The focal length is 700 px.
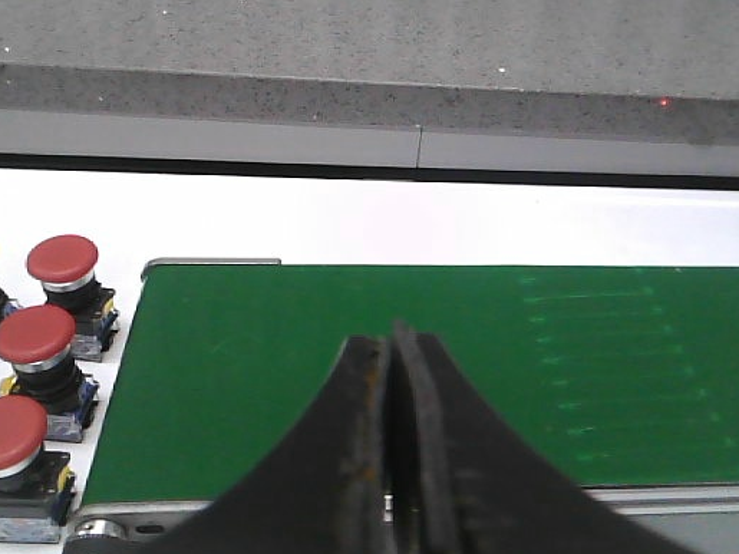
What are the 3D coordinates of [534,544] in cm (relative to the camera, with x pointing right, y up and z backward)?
(1.4, -2.3, -6.2)

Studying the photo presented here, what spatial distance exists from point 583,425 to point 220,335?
0.191 metres

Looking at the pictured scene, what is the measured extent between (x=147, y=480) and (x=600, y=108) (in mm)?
434

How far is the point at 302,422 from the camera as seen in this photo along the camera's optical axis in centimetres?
8.8

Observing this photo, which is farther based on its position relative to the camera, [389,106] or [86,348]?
[389,106]

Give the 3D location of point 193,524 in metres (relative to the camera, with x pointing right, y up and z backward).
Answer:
(-0.015, -0.022, -0.065)

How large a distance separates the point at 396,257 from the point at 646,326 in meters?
0.198

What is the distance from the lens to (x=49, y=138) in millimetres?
586

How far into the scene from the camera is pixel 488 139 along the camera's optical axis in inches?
23.26

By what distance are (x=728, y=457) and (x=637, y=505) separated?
0.053 meters

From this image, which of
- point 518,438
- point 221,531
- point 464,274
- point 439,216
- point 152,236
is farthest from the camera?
point 439,216

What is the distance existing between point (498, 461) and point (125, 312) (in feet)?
1.449

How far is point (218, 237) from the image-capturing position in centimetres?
54.4

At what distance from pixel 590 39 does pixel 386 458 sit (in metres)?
0.602

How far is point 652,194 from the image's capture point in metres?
0.618

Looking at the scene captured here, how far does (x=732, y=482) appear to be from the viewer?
1.088 feet

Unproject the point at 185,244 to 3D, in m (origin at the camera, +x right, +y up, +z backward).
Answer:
(-0.139, 0.025, -0.536)

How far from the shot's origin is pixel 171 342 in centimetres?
37.6

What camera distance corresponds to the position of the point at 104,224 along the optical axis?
0.547 metres

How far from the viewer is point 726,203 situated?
613 mm

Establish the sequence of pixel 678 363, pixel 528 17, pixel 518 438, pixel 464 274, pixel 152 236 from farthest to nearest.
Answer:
pixel 528 17
pixel 152 236
pixel 464 274
pixel 678 363
pixel 518 438

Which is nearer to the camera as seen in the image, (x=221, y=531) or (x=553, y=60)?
(x=221, y=531)

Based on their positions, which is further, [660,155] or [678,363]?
[660,155]
